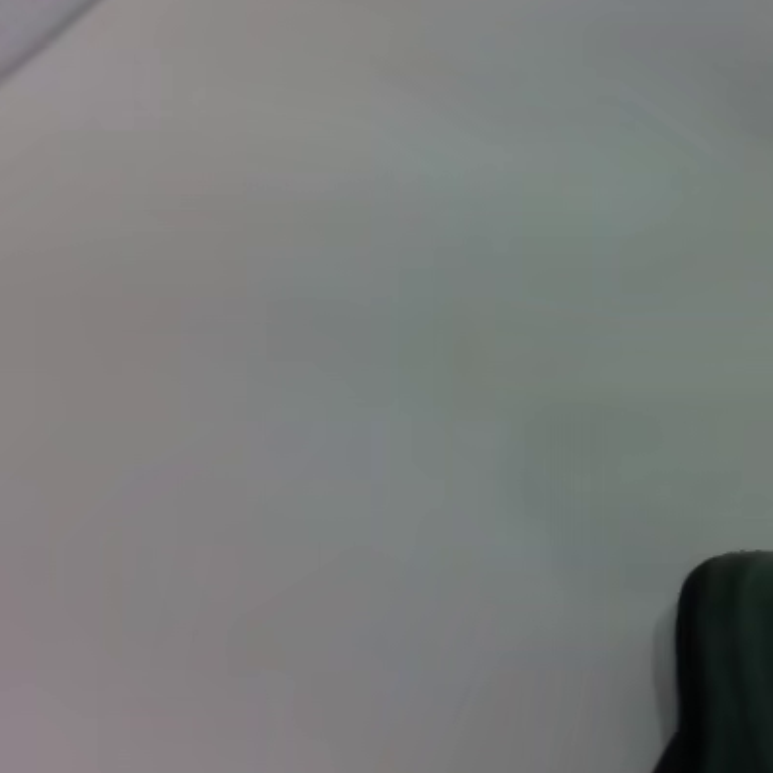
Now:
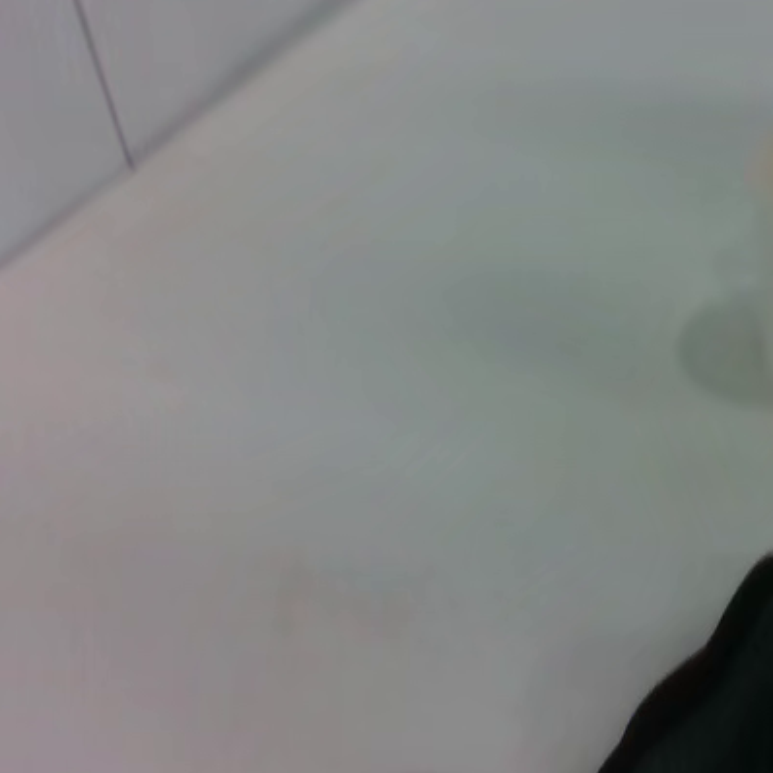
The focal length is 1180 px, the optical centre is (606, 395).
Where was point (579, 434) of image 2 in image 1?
[731, 189]
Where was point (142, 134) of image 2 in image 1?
out of view
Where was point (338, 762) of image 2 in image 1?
[523, 509]
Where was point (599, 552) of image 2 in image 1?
[764, 311]
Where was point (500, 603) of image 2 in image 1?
[667, 359]
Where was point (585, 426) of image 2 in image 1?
[737, 181]
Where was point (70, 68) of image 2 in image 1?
out of view
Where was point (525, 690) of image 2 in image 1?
[703, 445]
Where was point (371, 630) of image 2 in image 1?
[538, 383]
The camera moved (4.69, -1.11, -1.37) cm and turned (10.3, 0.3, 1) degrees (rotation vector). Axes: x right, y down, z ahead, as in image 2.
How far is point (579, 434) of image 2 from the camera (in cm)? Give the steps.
Match in image 1: (731, 189)
Lens distortion: small
With the camera's turn undone = (731, 189) rotated by (-10.3, -0.3, -1) degrees = (721, 401)
Disparity in x = 721 - 579 = 142 px
Pixels from centre = 721 - 606 = 115 px
Depth = (focal length * move right - pixels from centre * move ahead) / disparity = (1180 * 4.69 - 115 * (-1.37)) / 142 = (5534.2 - (-157.55)) / 142 = 5691.75 / 142 = 40.1 cm
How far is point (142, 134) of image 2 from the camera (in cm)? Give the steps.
Match in image 1: out of view, so can't triangulate
Depth by eye: about 55.8 cm
